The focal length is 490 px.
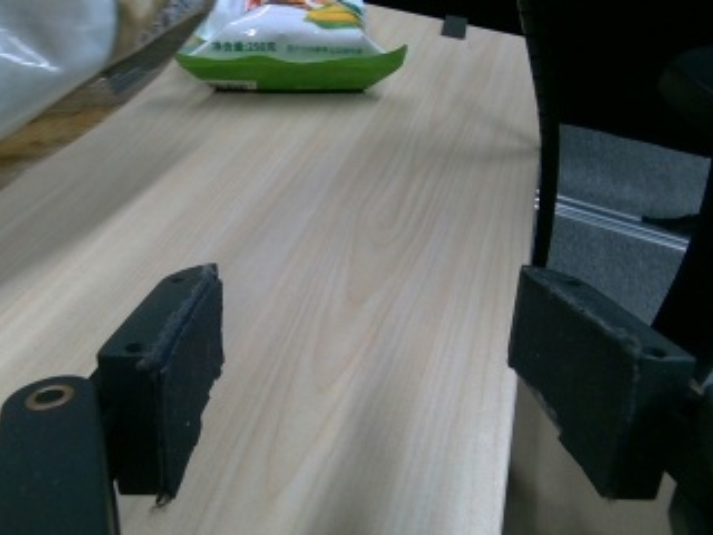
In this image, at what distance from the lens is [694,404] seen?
0.07 meters

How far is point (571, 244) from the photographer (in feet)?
3.84

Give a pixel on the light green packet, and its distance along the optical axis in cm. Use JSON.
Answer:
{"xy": [292, 52], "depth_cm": 29.2}

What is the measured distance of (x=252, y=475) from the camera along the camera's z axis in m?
0.15

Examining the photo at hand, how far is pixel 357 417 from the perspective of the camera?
169mm

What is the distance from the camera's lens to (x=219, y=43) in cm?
28.7

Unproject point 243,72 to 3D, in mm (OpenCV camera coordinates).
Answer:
(-70, -121, 297)

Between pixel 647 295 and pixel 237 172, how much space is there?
108.4cm

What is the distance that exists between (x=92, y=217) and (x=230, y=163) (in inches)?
3.02

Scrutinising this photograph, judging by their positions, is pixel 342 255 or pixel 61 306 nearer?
pixel 61 306

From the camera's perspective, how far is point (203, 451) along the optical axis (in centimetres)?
15.4

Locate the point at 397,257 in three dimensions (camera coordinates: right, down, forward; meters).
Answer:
(0.019, -0.005, 0.227)

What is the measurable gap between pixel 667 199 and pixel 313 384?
1.44 metres

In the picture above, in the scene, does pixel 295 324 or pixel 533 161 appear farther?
pixel 533 161

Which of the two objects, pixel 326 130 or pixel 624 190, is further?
pixel 624 190

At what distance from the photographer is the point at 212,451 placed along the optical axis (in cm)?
15.5

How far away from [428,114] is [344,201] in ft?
0.37

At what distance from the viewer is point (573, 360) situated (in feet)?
0.28
